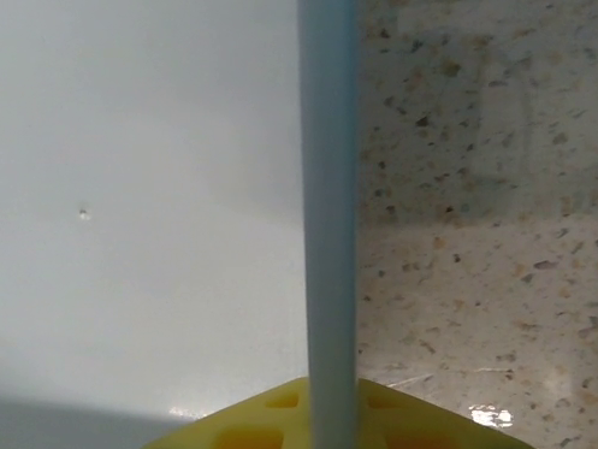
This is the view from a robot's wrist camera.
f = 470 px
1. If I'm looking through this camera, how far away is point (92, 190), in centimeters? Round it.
13 centimeters
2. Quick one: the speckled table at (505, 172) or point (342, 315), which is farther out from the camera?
The speckled table at (505, 172)
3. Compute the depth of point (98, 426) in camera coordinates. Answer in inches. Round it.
6 inches
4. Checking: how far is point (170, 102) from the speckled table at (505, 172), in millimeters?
82 millimeters
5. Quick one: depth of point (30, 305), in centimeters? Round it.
15 centimeters
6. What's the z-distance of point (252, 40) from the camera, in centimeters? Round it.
11 centimeters
